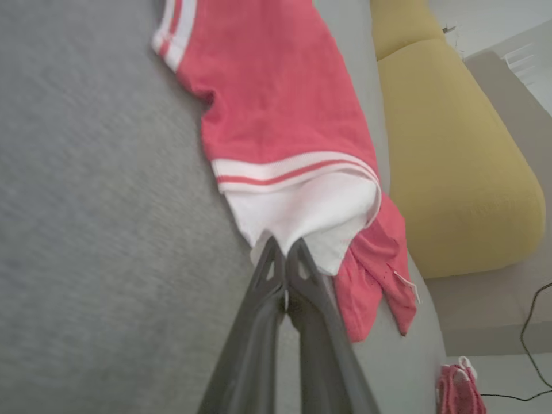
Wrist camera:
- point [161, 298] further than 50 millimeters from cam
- Yes
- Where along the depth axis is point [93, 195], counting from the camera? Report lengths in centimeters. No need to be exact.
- 10 centimeters
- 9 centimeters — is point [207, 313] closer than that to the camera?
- No
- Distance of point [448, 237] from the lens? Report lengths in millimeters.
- 707 millimeters
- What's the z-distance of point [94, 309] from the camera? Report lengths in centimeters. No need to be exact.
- 9 centimeters
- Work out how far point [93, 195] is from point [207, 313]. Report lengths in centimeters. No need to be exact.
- 6 centimeters
